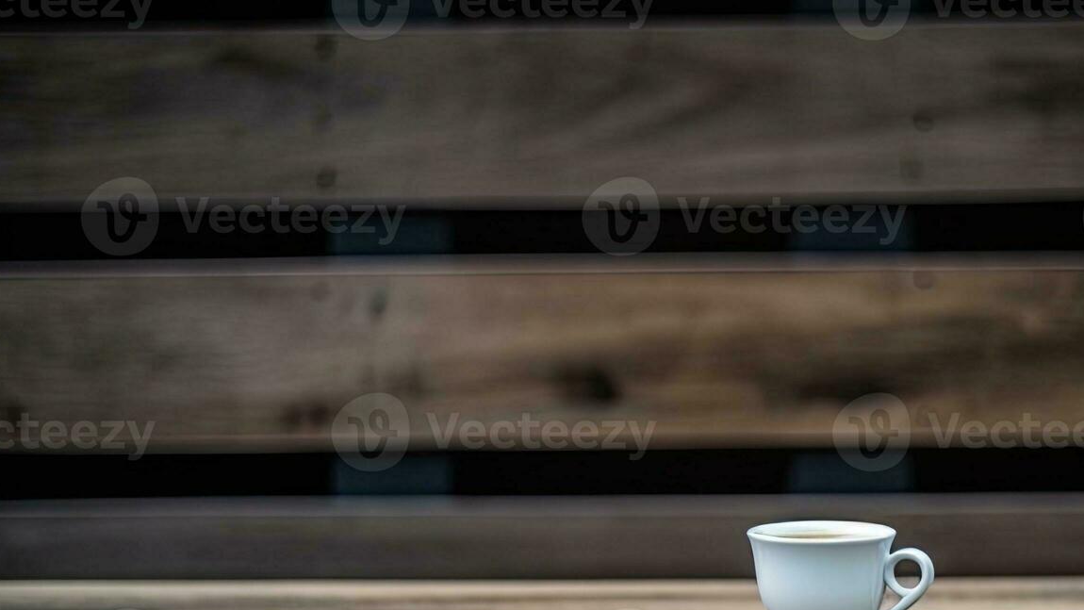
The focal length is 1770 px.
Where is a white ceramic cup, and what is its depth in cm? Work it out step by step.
Location: (832, 579)
Edge pixels: (754, 571), (930, 585)
Span in the image = sqrt((930 - 754)^2 + (585 - 571)^2) = 177 px
True span: about 9.3 cm
Depth = focal length * true span / span in the image = 1770 * 9.3 / 177 = 93.0 cm
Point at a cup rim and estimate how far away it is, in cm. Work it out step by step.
Location: (822, 524)
Edge pixels: (747, 532), (897, 531)
Span in the image = sqrt((897 - 747)^2 + (532 - 531)^2) = 150 px
True span: about 8.2 cm
Depth = focal length * true span / span in the image = 1770 * 8.2 / 150 = 96.8 cm
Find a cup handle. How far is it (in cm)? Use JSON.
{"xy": [900, 589], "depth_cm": 96.8}
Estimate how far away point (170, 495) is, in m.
1.33
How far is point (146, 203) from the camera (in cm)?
127.8
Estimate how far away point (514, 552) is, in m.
1.30
